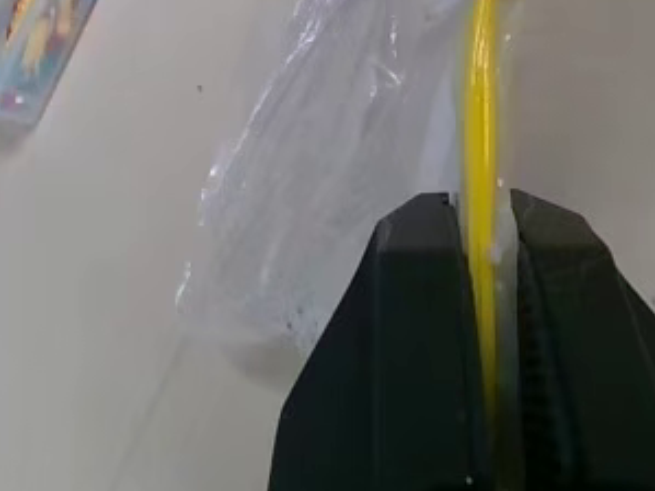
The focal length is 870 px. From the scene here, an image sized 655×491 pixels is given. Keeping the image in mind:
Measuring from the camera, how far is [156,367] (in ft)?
0.806

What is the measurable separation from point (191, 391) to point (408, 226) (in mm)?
162

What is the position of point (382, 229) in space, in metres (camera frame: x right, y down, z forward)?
(0.005, -0.002, 0.080)

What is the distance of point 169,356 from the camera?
0.797ft

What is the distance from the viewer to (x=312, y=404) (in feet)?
0.226

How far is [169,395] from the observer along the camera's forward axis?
0.778 ft

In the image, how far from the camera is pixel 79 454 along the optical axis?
0.261 meters

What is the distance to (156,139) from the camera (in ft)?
0.953

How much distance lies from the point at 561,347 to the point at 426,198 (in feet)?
0.076

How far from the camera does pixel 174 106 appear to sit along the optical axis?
0.949ft

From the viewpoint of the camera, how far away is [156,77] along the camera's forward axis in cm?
30.7

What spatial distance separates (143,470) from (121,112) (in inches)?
5.41

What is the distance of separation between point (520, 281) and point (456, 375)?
14 mm

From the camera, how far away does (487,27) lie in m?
0.082

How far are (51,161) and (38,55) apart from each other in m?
0.057

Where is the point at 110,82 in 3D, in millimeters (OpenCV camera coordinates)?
(-83, -63, 335)

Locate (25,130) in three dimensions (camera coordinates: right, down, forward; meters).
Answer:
(-0.130, -0.050, 0.380)
